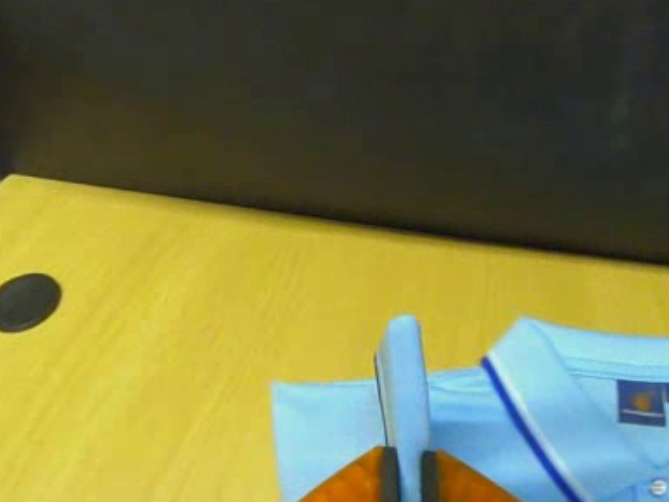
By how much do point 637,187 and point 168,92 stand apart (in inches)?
10.97

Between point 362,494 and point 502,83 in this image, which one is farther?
point 502,83

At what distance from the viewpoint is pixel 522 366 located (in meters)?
0.243

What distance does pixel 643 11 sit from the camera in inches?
8.07

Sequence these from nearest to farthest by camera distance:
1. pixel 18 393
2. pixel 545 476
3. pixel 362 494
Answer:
pixel 362 494 < pixel 545 476 < pixel 18 393

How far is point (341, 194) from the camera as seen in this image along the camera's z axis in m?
0.332

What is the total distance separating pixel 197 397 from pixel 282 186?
15.6cm

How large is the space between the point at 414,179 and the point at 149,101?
0.550 ft

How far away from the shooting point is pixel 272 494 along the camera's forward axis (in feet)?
0.684

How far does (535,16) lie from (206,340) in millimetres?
242

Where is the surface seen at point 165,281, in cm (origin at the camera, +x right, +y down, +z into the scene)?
(-9.9, 2.0, 31.2)

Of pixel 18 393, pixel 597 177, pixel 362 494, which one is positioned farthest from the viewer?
pixel 597 177

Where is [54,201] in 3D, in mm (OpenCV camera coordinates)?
(-214, -40, 380)

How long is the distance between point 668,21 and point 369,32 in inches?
5.76

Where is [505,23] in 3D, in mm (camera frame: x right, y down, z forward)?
(77, -121, 230)

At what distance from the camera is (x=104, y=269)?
0.319 meters

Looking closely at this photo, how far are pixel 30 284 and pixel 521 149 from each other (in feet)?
0.997

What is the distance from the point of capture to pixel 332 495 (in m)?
0.119

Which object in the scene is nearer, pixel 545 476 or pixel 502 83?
pixel 545 476

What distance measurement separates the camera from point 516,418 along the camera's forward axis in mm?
227

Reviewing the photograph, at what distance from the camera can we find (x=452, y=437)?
0.230 meters

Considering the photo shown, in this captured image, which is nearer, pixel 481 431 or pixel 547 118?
pixel 481 431

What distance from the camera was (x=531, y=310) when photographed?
0.288m
